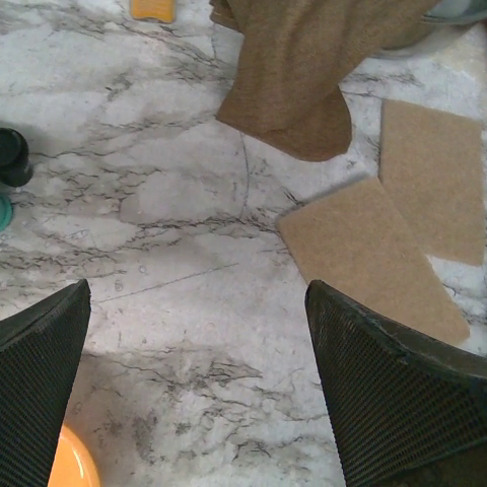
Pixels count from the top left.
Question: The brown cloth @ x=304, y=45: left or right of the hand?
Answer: right

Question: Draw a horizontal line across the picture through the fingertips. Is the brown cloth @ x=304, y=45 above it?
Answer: yes

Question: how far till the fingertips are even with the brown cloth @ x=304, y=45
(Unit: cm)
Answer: 19.3

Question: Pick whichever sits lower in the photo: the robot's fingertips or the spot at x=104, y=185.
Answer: the robot's fingertips

